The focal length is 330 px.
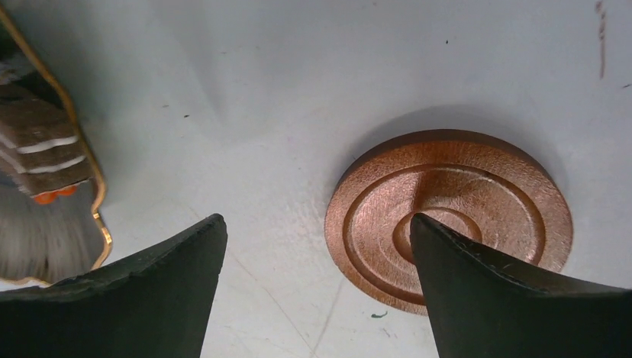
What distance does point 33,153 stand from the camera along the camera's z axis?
0.137 metres

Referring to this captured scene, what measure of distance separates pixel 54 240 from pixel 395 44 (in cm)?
24.0

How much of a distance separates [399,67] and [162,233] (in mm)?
183

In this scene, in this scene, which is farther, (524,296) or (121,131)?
(121,131)

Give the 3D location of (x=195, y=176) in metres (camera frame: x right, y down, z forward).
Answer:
(-0.068, -0.001, 0.185)

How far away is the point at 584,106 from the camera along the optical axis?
0.118m

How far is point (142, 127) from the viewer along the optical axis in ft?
0.572

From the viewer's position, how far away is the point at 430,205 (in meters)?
0.149

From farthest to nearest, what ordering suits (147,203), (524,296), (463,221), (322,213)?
(147,203), (322,213), (463,221), (524,296)

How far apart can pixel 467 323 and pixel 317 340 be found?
182mm

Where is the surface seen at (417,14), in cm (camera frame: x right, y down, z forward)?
(3.6, -5.8, 11.5)

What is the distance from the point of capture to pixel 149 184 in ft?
0.649

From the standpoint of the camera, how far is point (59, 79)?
0.559 ft

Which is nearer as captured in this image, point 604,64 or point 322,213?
point 604,64

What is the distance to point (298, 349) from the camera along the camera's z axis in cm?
26.1

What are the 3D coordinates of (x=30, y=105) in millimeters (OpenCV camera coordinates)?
(-125, -32, 143)

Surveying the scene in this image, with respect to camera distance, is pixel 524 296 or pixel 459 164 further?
pixel 459 164

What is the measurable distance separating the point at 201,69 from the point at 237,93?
19 millimetres

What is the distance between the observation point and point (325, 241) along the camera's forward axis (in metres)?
0.188

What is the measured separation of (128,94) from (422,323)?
0.215 m

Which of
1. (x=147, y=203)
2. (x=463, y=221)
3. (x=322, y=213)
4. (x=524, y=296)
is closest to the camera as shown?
(x=524, y=296)

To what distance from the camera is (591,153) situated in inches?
4.98

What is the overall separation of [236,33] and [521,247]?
0.157 meters
